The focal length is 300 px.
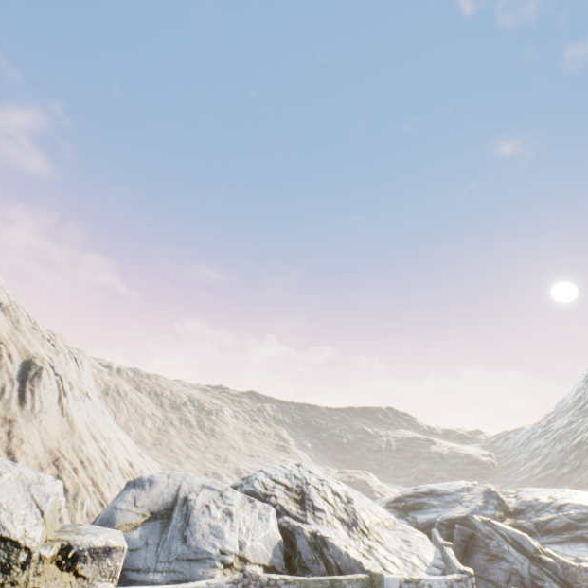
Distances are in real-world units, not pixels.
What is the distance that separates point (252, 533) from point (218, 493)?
3900mm

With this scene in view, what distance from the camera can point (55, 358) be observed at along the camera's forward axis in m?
42.5

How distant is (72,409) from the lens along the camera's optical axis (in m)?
35.1

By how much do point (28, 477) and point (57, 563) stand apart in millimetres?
3563

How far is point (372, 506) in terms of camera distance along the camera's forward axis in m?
30.3

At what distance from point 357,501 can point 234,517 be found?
45.8 ft

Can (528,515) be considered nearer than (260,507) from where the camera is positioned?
No

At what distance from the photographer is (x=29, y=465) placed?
82.9 feet

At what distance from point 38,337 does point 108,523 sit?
3877 centimetres

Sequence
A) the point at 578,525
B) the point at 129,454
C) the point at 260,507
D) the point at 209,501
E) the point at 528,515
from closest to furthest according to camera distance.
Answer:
the point at 209,501, the point at 260,507, the point at 578,525, the point at 528,515, the point at 129,454

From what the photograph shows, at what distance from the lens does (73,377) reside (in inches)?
1758

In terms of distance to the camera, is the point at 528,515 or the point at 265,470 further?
the point at 528,515

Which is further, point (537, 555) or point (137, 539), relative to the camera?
point (537, 555)

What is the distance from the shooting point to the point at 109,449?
120 feet

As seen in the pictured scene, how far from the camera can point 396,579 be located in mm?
14986

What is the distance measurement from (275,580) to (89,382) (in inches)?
2794

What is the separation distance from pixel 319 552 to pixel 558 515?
2774cm

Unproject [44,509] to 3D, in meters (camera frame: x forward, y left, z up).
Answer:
(11.70, 9.54, -8.31)

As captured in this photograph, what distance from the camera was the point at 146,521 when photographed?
52.1 ft

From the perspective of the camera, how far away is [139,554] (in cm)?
1367

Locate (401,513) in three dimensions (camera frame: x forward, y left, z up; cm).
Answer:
(3307, -1193, -2426)

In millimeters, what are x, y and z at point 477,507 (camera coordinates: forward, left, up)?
(28684, -17636, -20465)

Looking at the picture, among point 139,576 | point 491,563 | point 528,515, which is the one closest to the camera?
point 139,576
